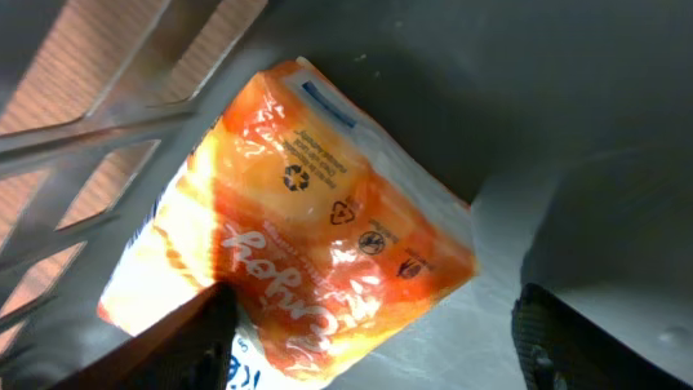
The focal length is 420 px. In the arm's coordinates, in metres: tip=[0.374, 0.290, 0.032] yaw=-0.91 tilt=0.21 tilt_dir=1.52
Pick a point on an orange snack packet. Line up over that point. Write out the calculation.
Orange snack packet: pixel (306, 216)
Where the gripper would land: (367, 306)
Gap right in the picture ≈ -0.009 m
Gap up in the picture ≈ 0.028 m
Picture right, in the arm's axes = (cos(yaw), sin(yaw)) = (cos(-0.91), sin(-0.91)) = (0.614, -0.790)
Picture up, in the arm's axes = (-sin(yaw), cos(yaw)) = (0.790, 0.614)
Move = gap right × picture right + gap up × picture up = -0.009 × (0.614, -0.790) + 0.028 × (0.790, 0.614) = (0.017, 0.024) m
Goal = tip + move = (0.374, 0.290) + (0.017, 0.024) = (0.391, 0.314) m
Length of the move = √(0.017² + 0.024²) = 0.029 m
Lined up before the move (within 0.02 m)? 0.029 ≥ 0.02, so no
